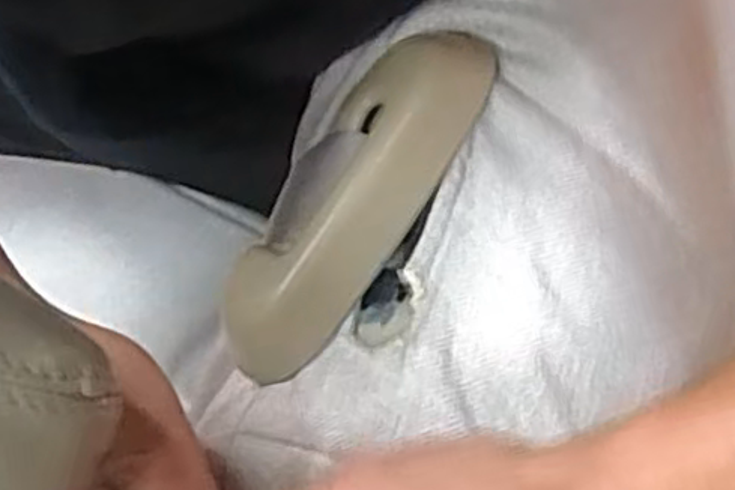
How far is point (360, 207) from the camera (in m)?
0.357
